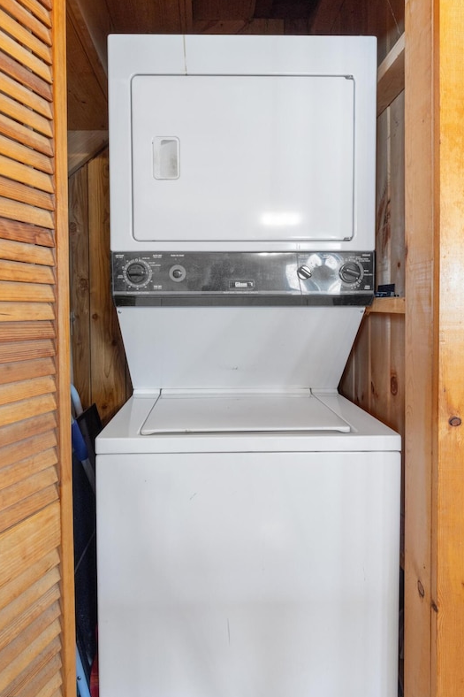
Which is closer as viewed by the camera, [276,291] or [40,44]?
[40,44]

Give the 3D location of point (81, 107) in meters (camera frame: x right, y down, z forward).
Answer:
(-0.61, -0.99, 1.49)

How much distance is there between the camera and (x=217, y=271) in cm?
121

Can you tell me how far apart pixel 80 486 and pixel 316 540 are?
2.69ft

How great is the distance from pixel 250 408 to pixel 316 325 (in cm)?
36

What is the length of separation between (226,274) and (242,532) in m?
0.72

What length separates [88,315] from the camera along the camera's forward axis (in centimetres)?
183

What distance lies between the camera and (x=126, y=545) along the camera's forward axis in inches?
39.3

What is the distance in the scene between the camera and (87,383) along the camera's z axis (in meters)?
1.87

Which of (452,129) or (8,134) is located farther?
(452,129)

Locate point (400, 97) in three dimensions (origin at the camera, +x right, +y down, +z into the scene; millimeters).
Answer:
(550, -822, 1235)

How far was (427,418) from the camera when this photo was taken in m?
0.95

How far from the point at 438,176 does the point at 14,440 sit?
42.0 inches

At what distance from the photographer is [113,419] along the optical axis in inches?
45.2

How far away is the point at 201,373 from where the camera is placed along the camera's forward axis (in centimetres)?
142

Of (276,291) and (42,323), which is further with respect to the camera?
(276,291)

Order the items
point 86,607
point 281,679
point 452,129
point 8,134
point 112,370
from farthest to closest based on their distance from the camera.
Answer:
1. point 112,370
2. point 86,607
3. point 281,679
4. point 452,129
5. point 8,134

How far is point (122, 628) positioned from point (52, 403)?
62 cm

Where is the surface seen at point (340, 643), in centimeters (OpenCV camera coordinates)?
(27, 75, 106)

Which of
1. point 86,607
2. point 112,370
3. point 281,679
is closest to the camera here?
point 281,679

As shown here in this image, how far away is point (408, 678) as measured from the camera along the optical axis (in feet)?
3.51

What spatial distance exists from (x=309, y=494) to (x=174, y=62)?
4.22 ft

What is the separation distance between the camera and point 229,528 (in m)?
1.01
